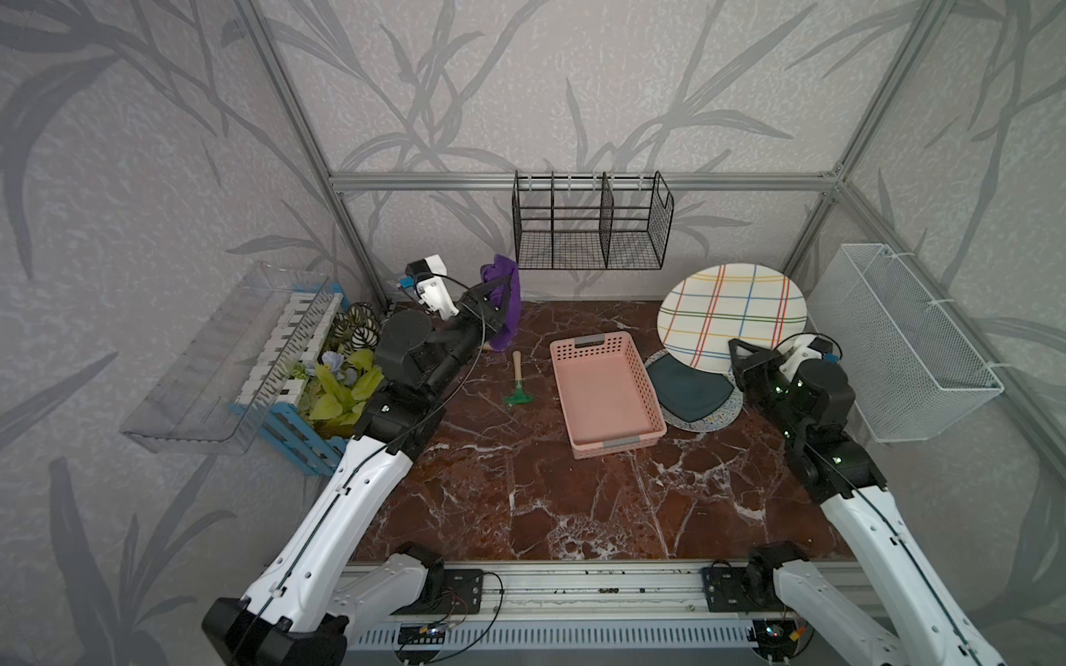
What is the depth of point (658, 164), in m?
0.955
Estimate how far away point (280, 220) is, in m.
0.832
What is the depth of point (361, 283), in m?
1.151
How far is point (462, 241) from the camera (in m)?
1.114
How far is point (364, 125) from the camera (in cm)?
87.9
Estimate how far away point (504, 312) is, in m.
0.583
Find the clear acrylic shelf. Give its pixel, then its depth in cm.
(230, 367), 70.9 cm
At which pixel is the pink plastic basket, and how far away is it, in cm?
(607, 389), 102.2 cm
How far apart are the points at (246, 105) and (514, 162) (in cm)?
50.6
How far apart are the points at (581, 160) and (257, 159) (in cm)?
64.6
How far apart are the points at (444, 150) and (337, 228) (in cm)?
35.1
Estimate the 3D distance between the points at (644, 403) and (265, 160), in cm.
93.8
